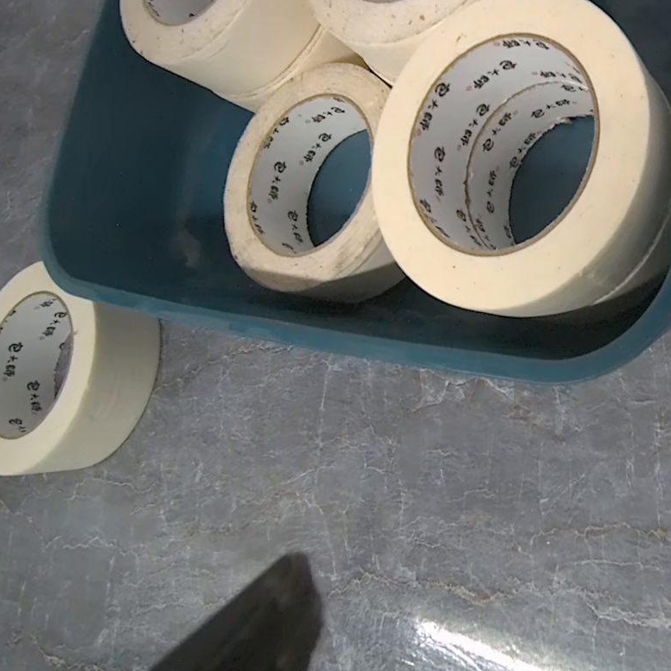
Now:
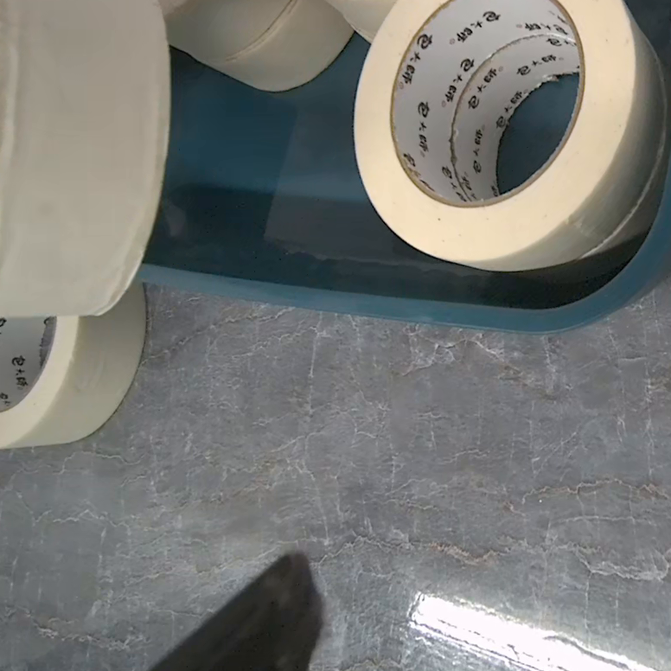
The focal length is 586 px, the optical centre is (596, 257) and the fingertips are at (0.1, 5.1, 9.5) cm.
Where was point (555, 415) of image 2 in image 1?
[564, 456]
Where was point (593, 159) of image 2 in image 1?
[607, 213]
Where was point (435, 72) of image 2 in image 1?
[451, 118]
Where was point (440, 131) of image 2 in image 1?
[455, 175]
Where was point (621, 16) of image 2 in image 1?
[636, 73]
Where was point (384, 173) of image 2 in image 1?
[400, 219]
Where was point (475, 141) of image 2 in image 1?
[488, 182]
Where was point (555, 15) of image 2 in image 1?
[570, 66]
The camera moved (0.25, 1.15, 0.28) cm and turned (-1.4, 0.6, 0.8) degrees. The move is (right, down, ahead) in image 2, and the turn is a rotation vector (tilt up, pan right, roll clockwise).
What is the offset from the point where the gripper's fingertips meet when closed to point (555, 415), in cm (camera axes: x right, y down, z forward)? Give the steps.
Match in image 1: (564, 456)
Lens distortion: small, but non-square pixels can throw off triangulation
Depth by eye ≈ 26.5 cm
Right of the camera ≈ -1.8 cm
Down from the camera ≈ 6.7 cm
From the fingertips = (right, down, depth) - fingertips = (-1.8, 6.7, 26.5) - (0.1, 5.1, 9.5) = (-1.9, 1.6, 17.0) cm
Would the fingertips close on that exact spot? no
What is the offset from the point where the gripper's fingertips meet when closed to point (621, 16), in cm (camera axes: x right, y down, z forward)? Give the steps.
Match in image 1: (636, 73)
Lens distortion: small, but non-square pixels can throw off triangulation
Depth by eye ≈ 19.8 cm
Right of the camera ≈ 0.8 cm
Down from the camera ≈ -7.6 cm
From the fingertips = (right, down, depth) - fingertips = (0.8, -7.6, 19.8) - (0.1, 5.1, 9.5) = (0.7, -12.7, 10.3) cm
Would the fingertips close on that exact spot? no
